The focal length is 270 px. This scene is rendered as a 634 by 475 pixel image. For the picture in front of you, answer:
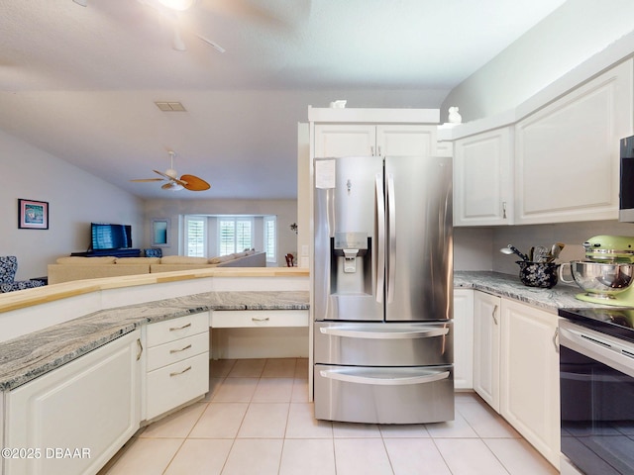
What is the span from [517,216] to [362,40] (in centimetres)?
179

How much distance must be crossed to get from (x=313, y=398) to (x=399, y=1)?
2.70m

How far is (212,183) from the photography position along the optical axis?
656 centimetres

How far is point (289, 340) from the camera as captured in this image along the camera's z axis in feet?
8.61

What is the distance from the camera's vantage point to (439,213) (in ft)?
5.28

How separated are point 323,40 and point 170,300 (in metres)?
2.37

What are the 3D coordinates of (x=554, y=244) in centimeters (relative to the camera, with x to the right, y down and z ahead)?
(155, 5, 174)

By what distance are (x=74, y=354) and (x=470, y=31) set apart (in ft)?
10.2

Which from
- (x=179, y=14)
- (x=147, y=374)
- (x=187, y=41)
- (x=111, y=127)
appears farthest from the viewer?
(x=111, y=127)

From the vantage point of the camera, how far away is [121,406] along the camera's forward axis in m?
1.38

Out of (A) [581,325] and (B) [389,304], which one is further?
(B) [389,304]

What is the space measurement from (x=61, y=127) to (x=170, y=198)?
3698 millimetres

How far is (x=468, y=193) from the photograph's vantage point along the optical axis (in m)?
2.17

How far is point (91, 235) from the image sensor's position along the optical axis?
623 centimetres

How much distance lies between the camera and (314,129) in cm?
197

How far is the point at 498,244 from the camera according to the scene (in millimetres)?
2424

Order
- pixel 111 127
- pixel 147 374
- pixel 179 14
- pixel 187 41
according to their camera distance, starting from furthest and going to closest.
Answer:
pixel 111 127 > pixel 187 41 > pixel 179 14 > pixel 147 374

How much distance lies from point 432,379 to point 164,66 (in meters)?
3.49

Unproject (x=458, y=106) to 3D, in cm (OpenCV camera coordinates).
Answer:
(153, -142, 288)

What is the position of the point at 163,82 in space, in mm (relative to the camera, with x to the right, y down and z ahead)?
(-1712, -1734, 2986)

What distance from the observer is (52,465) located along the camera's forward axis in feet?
3.35

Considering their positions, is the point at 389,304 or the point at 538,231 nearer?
the point at 389,304
